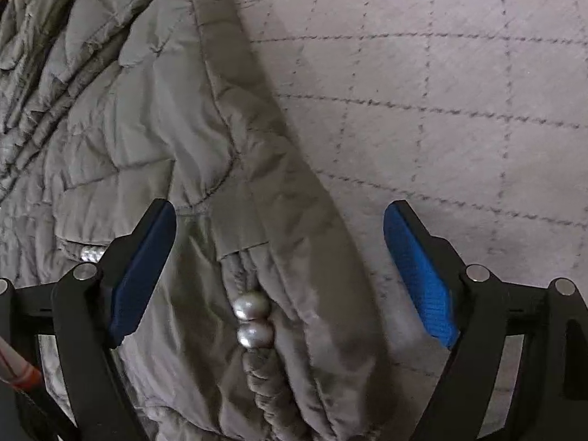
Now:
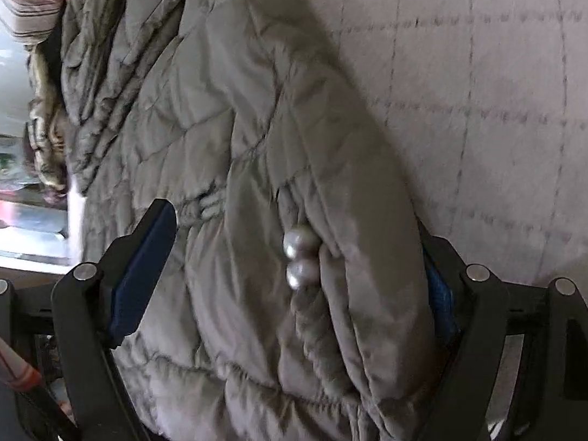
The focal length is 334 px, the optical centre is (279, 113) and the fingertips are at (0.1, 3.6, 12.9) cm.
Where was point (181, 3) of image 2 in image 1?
[126, 29]
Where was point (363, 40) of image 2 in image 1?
[312, 108]
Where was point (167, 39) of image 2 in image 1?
[105, 62]
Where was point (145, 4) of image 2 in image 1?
[89, 23]
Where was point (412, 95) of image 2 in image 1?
[357, 170]
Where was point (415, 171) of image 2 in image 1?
[355, 239]
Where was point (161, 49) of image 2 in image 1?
[98, 72]
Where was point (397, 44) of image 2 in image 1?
[347, 118]
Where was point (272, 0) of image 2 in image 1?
[227, 58]
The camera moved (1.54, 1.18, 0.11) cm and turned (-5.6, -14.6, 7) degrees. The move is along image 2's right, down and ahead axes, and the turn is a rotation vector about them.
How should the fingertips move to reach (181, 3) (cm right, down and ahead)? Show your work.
Same point in image 1: (126, 29)
Lens distortion: too large to triangulate
Depth: about 29.0 cm
Right of the camera: about -9.1 cm
Down from the camera: about -10.2 cm
Offset = (right, down, depth) - fingertips = (-9.1, -10.2, 29.0) - (0.1, 3.6, 12.9) = (-9.2, -13.8, 16.1) cm
Between the fingers? no
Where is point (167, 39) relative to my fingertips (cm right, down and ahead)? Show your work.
Same point in image 1: (105, 62)
Lens distortion: too large to triangulate
Depth: about 30.7 cm
Right of the camera: about -10.9 cm
Down from the camera: about -7.2 cm
Offset = (right, down, depth) - fingertips = (-10.9, -7.2, 30.7) - (0.1, 3.6, 12.9) = (-11.0, -10.8, 17.8) cm
Between the fingers? no
